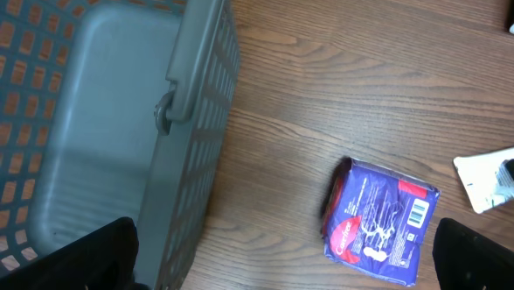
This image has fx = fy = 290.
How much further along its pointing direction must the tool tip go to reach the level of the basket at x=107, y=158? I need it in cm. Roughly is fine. 28
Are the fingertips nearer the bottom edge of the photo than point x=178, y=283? no
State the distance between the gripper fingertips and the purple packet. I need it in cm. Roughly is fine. 29
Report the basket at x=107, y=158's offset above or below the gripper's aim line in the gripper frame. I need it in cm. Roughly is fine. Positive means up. -14
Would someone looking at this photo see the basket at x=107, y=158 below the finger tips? no
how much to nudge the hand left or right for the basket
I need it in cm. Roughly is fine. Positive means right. -25
